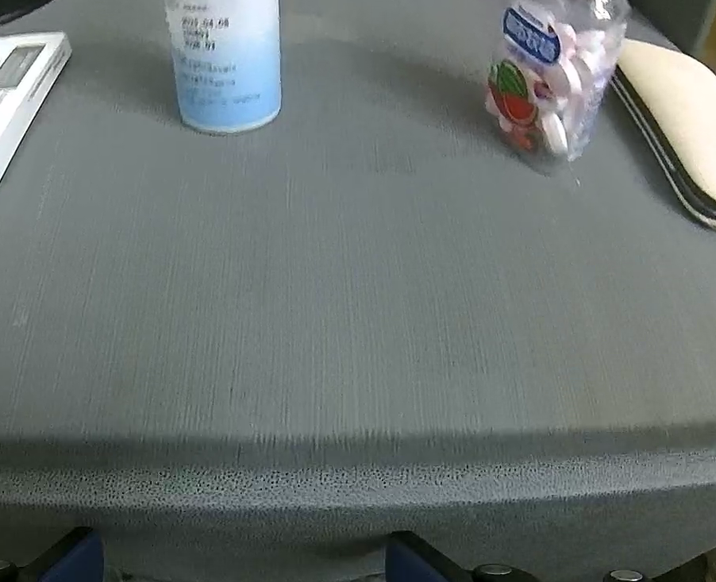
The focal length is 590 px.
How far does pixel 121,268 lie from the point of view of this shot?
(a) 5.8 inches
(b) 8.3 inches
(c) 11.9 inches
a
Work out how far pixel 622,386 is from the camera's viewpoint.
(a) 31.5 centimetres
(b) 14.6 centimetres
b
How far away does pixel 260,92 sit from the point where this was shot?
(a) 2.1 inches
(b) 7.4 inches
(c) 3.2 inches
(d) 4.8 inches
b
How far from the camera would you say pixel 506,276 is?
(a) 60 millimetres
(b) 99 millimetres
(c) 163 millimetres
c
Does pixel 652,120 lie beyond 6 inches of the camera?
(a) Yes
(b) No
a
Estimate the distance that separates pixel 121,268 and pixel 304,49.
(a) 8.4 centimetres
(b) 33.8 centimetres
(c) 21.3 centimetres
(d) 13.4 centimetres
d
